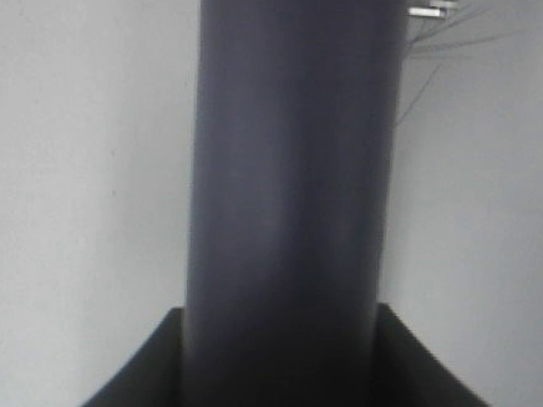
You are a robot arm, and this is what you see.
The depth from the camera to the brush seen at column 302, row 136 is 0.089 metres.
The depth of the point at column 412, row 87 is 0.199 metres.
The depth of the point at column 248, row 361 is 0.092 metres.
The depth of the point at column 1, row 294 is 0.203 metres.
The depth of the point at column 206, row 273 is 0.096 metres.
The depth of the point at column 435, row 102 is 0.200 metres.
